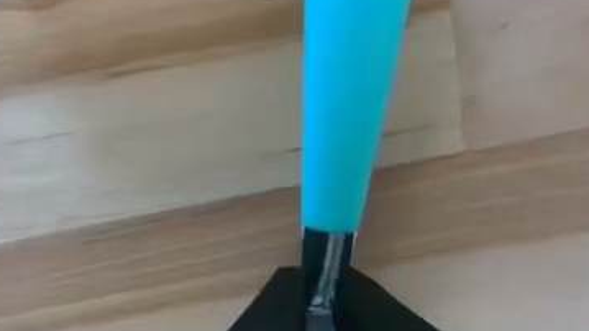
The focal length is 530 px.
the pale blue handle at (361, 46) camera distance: 7.1 cm.
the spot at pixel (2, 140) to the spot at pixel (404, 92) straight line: 6.6 cm.
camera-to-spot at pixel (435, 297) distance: 9.8 cm.
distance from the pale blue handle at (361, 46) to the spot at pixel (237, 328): 4.3 cm.
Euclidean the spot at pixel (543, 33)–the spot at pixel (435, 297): 4.9 cm.
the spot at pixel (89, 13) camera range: 7.7 cm.
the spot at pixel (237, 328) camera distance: 7.6 cm.
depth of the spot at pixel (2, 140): 8.7 cm.
